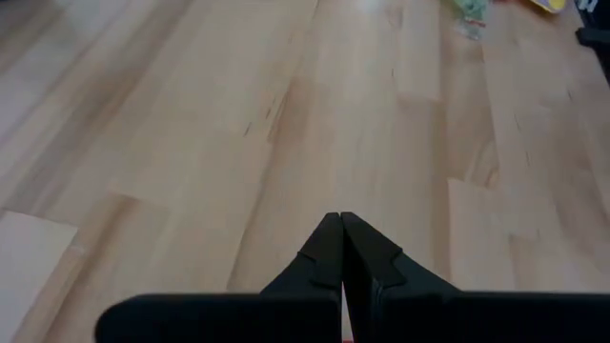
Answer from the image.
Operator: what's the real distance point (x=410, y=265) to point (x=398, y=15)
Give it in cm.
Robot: about 34 cm
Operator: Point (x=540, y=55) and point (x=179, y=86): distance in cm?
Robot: about 39 cm
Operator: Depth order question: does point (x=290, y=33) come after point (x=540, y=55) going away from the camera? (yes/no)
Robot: no
